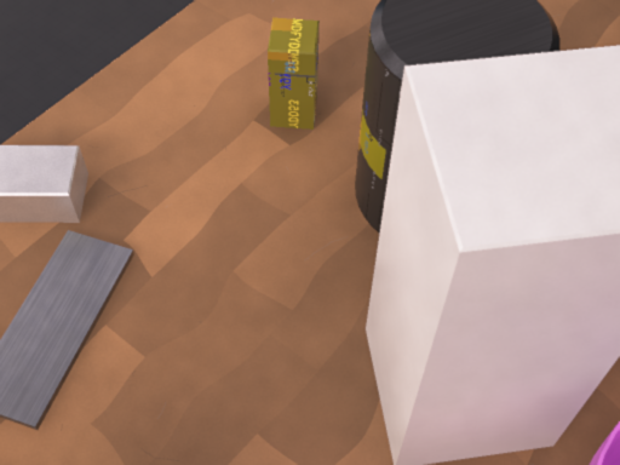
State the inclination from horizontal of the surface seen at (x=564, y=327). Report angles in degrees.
90 deg
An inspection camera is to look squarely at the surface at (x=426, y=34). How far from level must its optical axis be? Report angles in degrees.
90 deg
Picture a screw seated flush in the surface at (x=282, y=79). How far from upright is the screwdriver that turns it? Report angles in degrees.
90 deg
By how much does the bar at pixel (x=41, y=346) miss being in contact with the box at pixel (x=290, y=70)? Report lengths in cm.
10 cm
